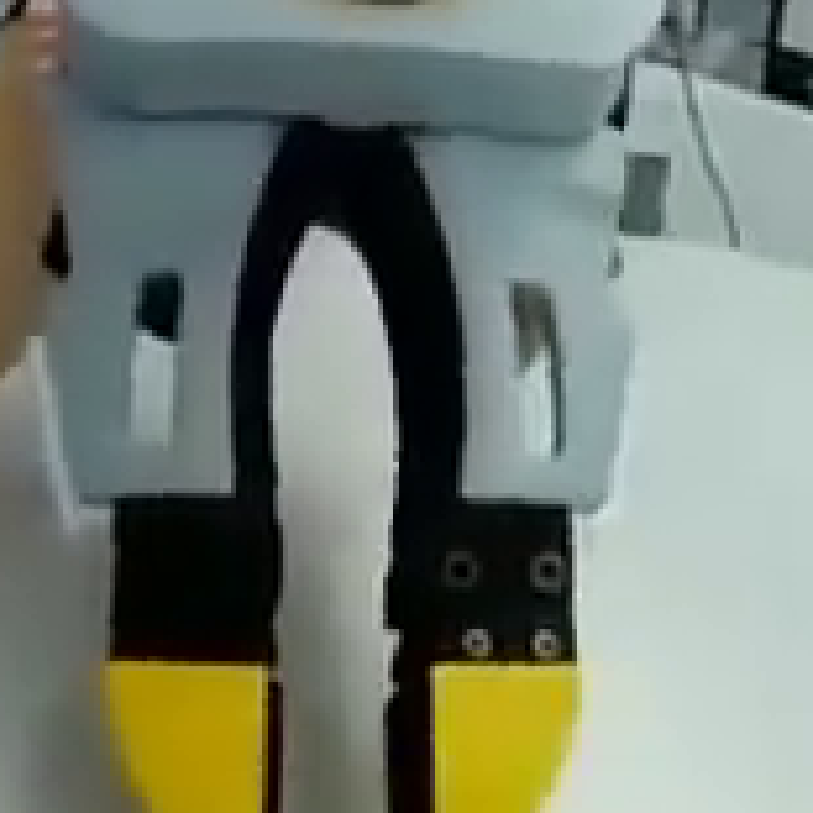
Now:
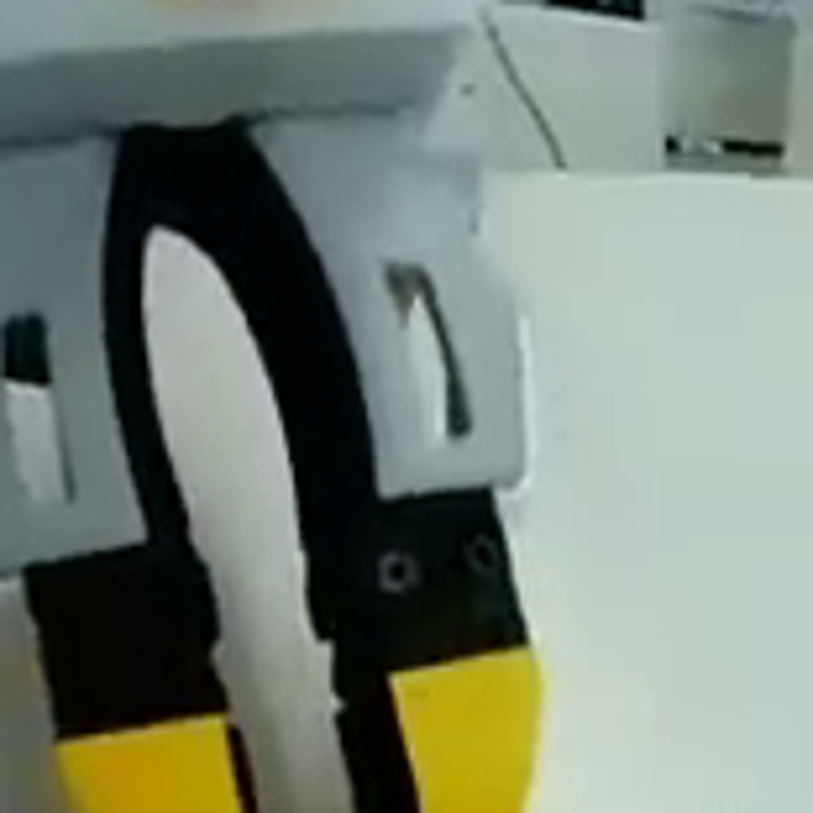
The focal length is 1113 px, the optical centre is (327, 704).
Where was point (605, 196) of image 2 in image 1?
[760, 274]
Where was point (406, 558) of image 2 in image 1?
[471, 559]
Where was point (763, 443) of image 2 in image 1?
out of view
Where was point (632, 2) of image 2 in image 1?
out of view
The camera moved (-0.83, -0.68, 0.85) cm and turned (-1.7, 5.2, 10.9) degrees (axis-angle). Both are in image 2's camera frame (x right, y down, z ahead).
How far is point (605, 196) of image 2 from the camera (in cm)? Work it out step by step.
Same point in image 1: (760, 274)
Lens distortion: too large to triangulate
Depth: about 52.0 cm
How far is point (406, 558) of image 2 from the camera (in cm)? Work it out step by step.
Same point in image 1: (471, 559)
Lens distortion: small
Without the rotation = (471, 559) rotated by (1.7, -5.2, -10.9) degrees = (337, 511)
Parallax in x = 337 - 406 = -69 px
Pixels from centre = 337 - 327 = 10 px
Depth = (focal length * move right - pixels from centre * move ahead) / parallax = (1113 * (-0.83) - 10 * 0.85) / (-69) = (-923.79 - 8.5) / (-69) = -932.29 / (-69) = 13.5 cm
